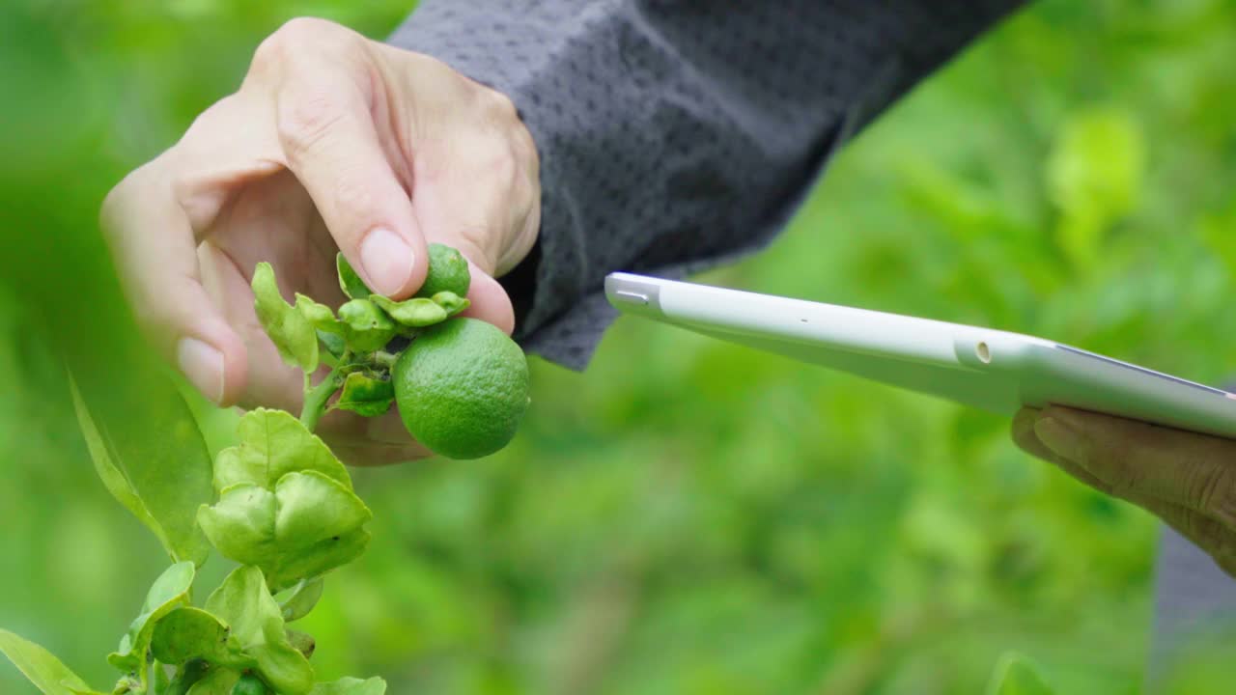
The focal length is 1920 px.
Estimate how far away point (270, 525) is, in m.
0.42
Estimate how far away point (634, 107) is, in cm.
67.0
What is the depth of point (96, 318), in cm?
25.4
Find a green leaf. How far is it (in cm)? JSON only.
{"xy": [155, 471], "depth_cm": 43.3}
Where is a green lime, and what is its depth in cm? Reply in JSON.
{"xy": [462, 388], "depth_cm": 46.3}
